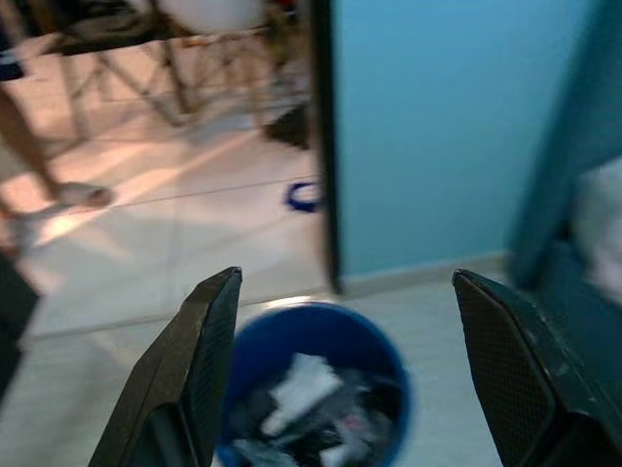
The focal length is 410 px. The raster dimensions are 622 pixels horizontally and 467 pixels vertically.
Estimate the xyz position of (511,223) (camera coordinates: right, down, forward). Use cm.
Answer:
(46.1, -2.2, 94.9)

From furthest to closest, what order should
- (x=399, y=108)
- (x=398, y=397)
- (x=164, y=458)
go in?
(x=399, y=108) → (x=398, y=397) → (x=164, y=458)

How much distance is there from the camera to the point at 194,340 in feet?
0.254

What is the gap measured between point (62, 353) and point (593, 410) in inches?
44.17

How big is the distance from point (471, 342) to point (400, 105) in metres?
0.654

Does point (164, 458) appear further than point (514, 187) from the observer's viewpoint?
No

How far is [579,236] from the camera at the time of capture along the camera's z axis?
0.801 metres

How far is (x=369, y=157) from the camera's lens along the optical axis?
0.769 metres

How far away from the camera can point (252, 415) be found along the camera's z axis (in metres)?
0.642

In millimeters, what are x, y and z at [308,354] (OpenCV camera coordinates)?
(-4, 213, 727)

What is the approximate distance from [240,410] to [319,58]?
0.559 metres

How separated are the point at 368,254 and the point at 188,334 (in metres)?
0.876

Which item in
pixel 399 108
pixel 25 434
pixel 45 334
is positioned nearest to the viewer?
pixel 399 108

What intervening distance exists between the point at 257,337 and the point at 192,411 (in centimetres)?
62.2

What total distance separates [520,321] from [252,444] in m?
0.638

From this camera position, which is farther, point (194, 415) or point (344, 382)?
point (344, 382)

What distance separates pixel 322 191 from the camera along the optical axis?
2.712 ft

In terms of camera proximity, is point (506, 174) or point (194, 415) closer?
point (194, 415)

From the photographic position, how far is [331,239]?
89.4 cm

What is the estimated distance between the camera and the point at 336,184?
2.628ft

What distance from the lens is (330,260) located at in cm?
94.3

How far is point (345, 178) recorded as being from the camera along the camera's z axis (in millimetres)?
795

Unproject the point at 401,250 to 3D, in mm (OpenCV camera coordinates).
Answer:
(206, 38, 949)
